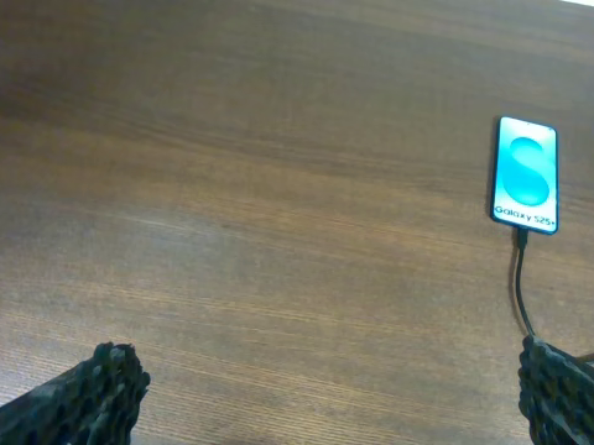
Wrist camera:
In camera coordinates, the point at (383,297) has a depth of 39.6 cm.
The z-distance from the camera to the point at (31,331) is 38.0 cm.
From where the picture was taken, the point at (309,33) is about 56.0 cm away.
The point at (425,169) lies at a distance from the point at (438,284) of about 14.1 cm.
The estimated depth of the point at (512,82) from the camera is 53.2 cm.
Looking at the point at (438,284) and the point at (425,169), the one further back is the point at (425,169).
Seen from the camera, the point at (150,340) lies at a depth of 37.6 cm.
